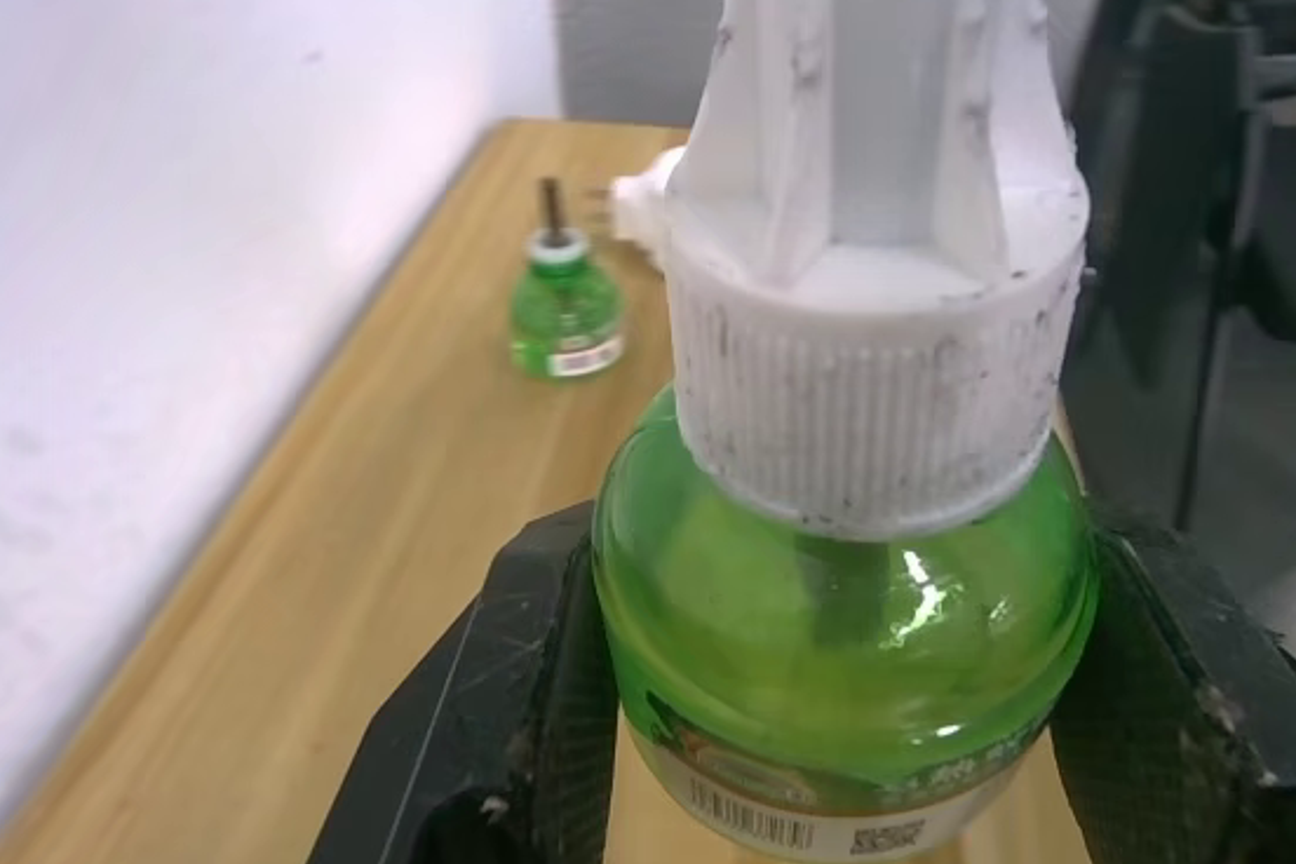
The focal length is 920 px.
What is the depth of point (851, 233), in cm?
5.8
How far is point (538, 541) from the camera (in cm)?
8.0
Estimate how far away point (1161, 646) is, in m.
0.067
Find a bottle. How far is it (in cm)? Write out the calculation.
Location: (567, 301)
Edges: (520, 279), (611, 279)
Size in pixels = 611 - 520 = 91 px
Actual size: about 3.3 cm
Depth = focal length * actual size / size in pixels = 920 * 3.3 / 91 = 33.4 cm
